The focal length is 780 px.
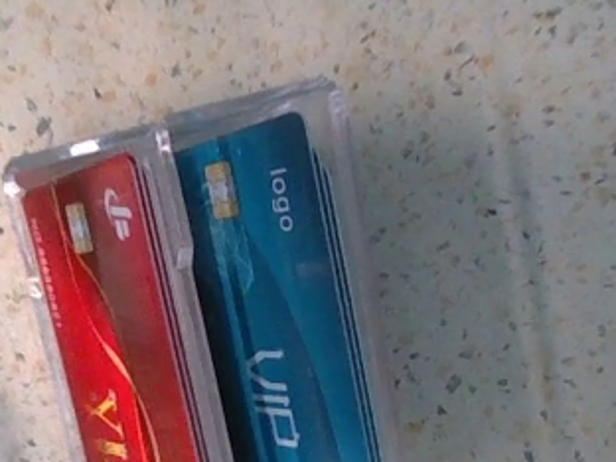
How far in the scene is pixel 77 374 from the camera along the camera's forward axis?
181 mm

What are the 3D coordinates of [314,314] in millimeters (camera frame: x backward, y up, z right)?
(-143, -16, 1)

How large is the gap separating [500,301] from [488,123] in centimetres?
4.4

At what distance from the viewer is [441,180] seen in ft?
0.650

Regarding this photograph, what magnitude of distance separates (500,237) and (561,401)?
0.046 meters

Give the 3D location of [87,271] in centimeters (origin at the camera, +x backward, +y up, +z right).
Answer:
(-16.7, -0.9, -4.8)

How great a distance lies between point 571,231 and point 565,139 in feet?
0.075

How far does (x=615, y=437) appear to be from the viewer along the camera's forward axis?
0.201 meters

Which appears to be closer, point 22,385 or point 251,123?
point 251,123

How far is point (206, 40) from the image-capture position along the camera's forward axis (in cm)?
19.6

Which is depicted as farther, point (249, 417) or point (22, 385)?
point (22, 385)

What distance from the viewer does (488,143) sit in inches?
7.80

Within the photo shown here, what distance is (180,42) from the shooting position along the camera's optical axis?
0.642 ft

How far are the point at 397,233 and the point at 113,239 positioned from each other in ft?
0.245

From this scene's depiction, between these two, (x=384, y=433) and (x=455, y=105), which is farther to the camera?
(x=455, y=105)

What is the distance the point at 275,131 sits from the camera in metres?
0.138

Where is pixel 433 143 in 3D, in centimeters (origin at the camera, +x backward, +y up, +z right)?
(-19.8, 2.1, 3.1)

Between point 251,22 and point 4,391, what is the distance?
114 mm

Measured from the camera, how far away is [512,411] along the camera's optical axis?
0.200 metres

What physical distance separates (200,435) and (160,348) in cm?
1.9

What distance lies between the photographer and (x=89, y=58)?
0.641 feet
